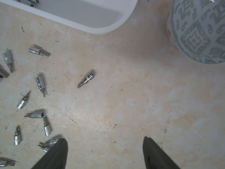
- From the wrist cam's point of view, where is the grey-green patterned bowl at x=215, y=21 relative to the gripper's aim, horizontally and vertically?
Options: right: 7 inches, down: 3 inches | right: 7 inches, up: 3 inches | left: 7 inches, down: 3 inches | left: 7 inches, up: 3 inches
- right: 7 inches, up: 3 inches
- From the fingertips, how far forward (along the gripper axis) is the grey-green patterned bowl at x=215, y=21?
Options: 8 inches | 5 inches | 4 inches
- 5 inches
